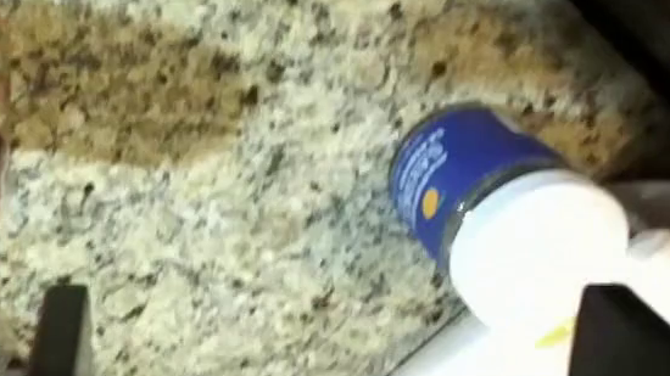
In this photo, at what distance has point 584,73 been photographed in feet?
1.36

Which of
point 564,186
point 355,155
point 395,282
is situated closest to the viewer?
point 564,186

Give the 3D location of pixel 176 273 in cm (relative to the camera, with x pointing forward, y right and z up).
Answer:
(39.9, -7.2, -3.9)

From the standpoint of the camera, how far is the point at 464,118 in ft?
1.26

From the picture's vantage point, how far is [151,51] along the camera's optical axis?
1.148 feet

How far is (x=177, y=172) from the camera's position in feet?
1.24

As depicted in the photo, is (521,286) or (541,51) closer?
(521,286)

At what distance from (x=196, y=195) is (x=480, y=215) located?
0.393ft

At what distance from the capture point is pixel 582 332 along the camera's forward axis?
0.17 metres

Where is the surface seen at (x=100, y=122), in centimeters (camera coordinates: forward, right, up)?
(35.6, -9.5, 2.7)

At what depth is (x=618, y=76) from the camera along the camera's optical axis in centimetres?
42.0

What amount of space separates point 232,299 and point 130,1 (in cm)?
14.9

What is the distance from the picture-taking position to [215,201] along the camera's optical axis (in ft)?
1.27

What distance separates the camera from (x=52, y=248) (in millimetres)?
375

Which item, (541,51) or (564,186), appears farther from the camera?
(541,51)

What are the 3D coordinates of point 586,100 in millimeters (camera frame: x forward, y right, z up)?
(421, 107, 38)

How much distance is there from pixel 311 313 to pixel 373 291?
0.03m

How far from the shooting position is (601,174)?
0.44 metres

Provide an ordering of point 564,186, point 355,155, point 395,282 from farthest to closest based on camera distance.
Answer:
point 395,282, point 355,155, point 564,186

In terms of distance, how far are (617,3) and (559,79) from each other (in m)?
0.05

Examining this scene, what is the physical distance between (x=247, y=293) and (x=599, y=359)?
10.56 inches

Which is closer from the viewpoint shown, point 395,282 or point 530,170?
point 530,170

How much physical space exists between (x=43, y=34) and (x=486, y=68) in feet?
0.61
